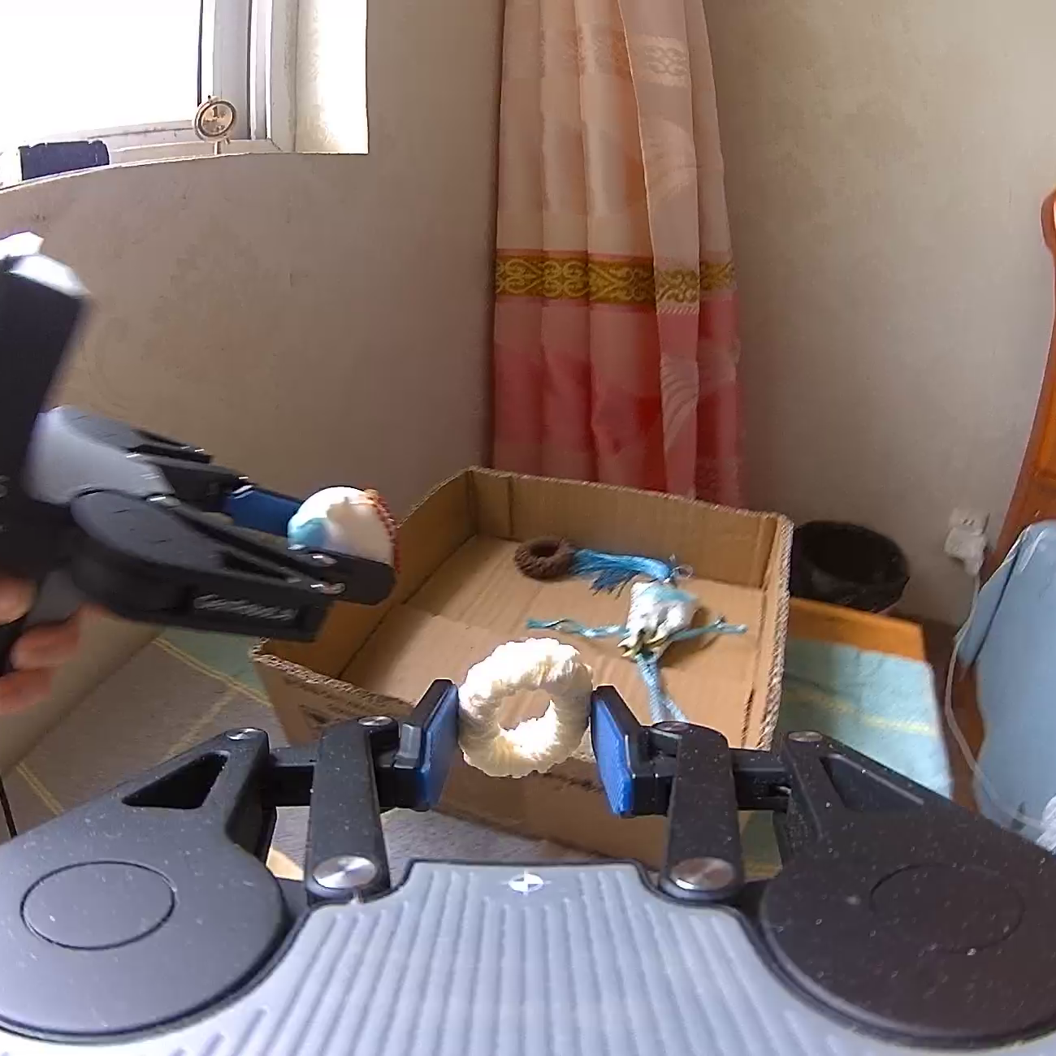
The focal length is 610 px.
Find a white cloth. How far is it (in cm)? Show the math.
Location: (547, 665)
Opposite edges: (525, 641), (525, 775)
Size in the image = 775 - 641 = 134 px
True size ≈ 3.1 cm
Distance = focal length * true size / size in the image = 610 * 3.1 / 134 = 14.1 cm
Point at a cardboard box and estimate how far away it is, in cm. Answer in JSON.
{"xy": [462, 599], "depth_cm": 42.4}
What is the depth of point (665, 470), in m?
0.848
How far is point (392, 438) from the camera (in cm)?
68.8
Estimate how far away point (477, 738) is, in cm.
12.8
